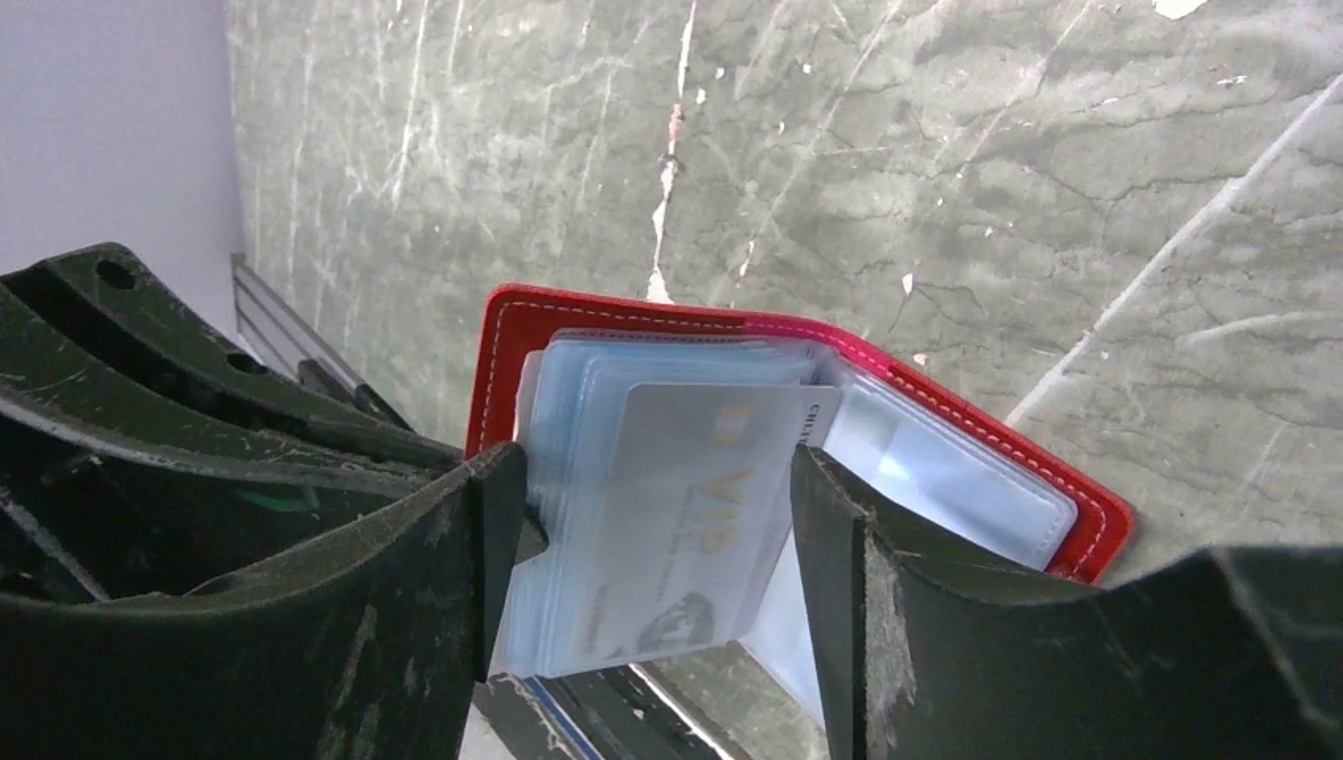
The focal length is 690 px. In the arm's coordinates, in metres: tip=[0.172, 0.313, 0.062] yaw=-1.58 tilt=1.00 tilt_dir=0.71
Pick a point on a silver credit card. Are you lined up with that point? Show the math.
Silver credit card: pixel (697, 507)
Where the gripper would land, going straight down: (670, 459)
Gap right in the picture: about -0.003 m
Gap up in the picture: about -0.015 m
Picture right, in the arm's axes = (cos(yaw), sin(yaw)) = (cos(-1.58), sin(-1.58)) = (-0.009, -1.000)
Picture up, in the arm's axes = (-sin(yaw), cos(yaw)) = (1.000, -0.009)
Move = gap right * picture right + gap up * picture up = -0.003 * (-0.009, -1.000) + (-0.015) * (1.000, -0.009) = (-0.015, 0.003) m
New position = tip + move = (0.172, 0.313) + (-0.015, 0.003) = (0.157, 0.316) m
Distance to move = sqrt((-0.015)^2 + 0.003^2) = 0.015 m
Lined up (within 0.02 m)? 0.015 < 0.02, so yes
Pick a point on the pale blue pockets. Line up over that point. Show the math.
Pale blue pockets: pixel (935, 475)
Where the gripper would land, going straight down: (670, 459)
Gap right in the picture: about 0.038 m
Gap up in the picture: about -0.006 m
Picture right, in the arm's axes = (cos(yaw), sin(yaw)) = (cos(-1.58), sin(-1.58)) = (-0.009, -1.000)
Picture up, in the arm's axes = (-sin(yaw), cos(yaw)) = (1.000, -0.009)
Move = gap right * picture right + gap up * picture up = 0.038 * (-0.009, -1.000) + (-0.006) * (1.000, -0.009) = (-0.006, -0.038) m
New position = tip + move = (0.172, 0.313) + (-0.006, -0.038) = (0.166, 0.275) m
Distance to move = sqrt((-0.006)^2 + (-0.038)^2) = 0.038 m
Already lined up (within 0.02 m)? 0.038 >= 0.02, so no
